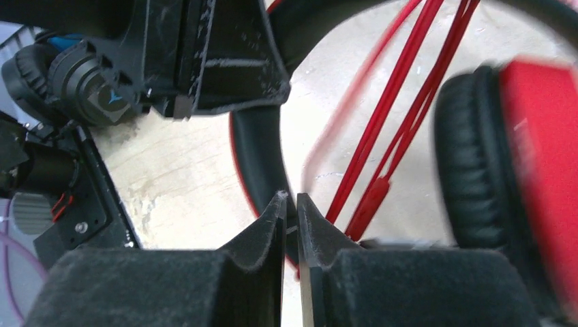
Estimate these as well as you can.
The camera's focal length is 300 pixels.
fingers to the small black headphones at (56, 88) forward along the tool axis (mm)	182
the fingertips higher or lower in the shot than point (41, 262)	higher
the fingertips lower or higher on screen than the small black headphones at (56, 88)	lower
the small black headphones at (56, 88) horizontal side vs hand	left
